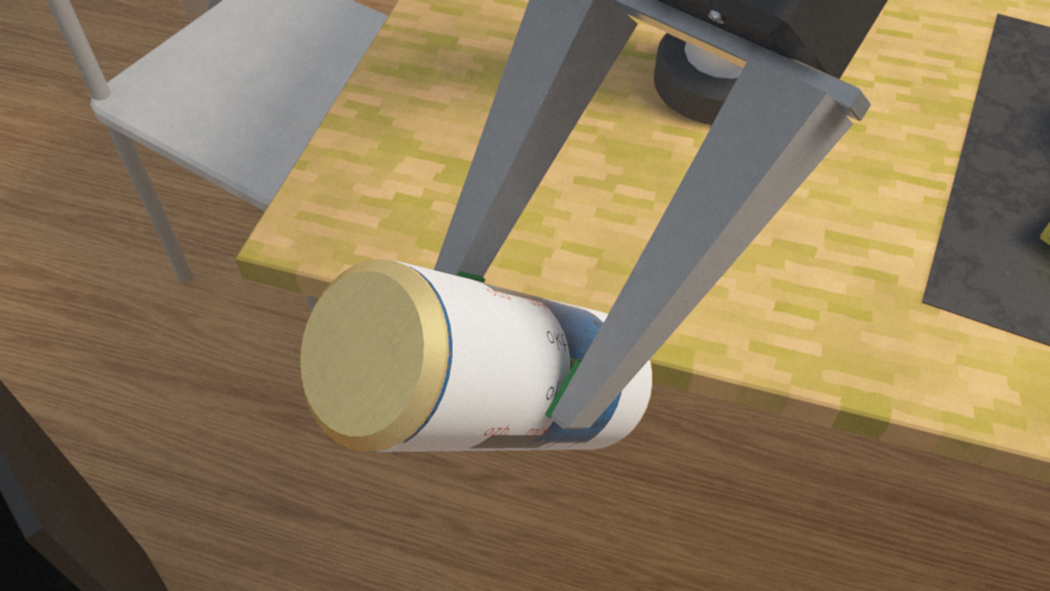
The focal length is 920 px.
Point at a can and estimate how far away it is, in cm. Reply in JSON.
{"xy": [449, 364], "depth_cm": 24.1}
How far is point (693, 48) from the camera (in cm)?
76.6
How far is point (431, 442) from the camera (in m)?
0.26
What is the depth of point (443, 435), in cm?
25.5
